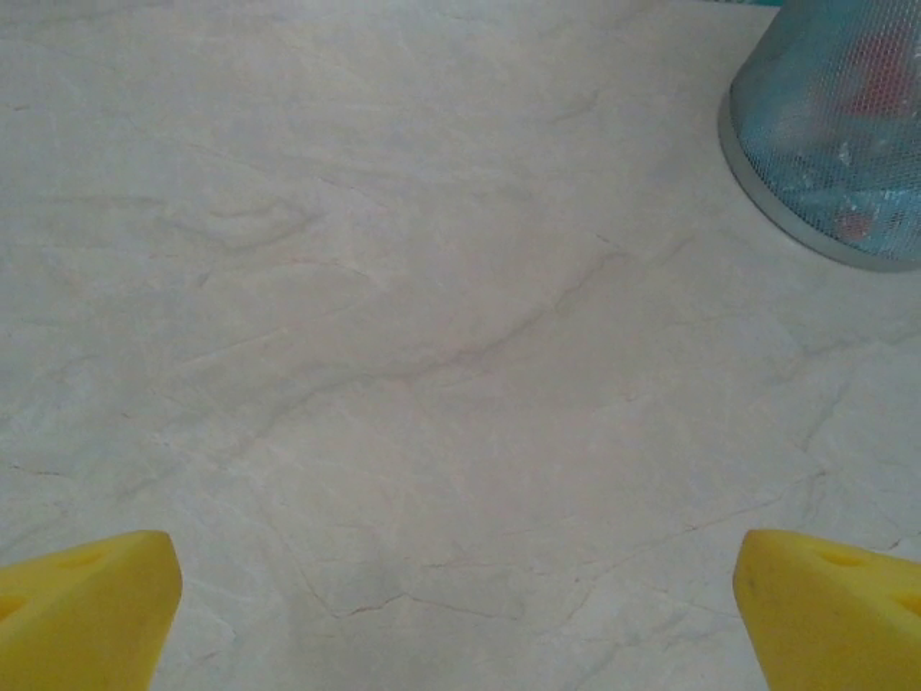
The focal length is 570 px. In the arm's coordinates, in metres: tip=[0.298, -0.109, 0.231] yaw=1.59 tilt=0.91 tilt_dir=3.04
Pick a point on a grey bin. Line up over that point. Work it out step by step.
Grey bin: pixel (820, 114)
Spot straight below the gripper: (387, 597)
Error right in the image ≈ 0.253 m
Error up in the image ≈ 0.274 m
Image right, in the arm's axes = (cos(yaw), sin(yaw)) = (cos(1.59), sin(1.59)) = (-0.019, 1.000)
Image up, in the arm's axes = (-sin(yaw), cos(yaw)) = (-1.000, -0.019)
Move = error right × image right + error up × image up = 0.253 × (-0.019, 1.000) + 0.274 × (-1.000, -0.019) = (-0.279, 0.248) m
Goal = tip + move = (0.298, -0.109) + (-0.279, 0.248) = (0.019, 0.139) m
Distance to move = √((-0.279)² + 0.248²) = 0.373 m
Lined up already (within 0.02 m)? 0.373 ≥ 0.02, so no
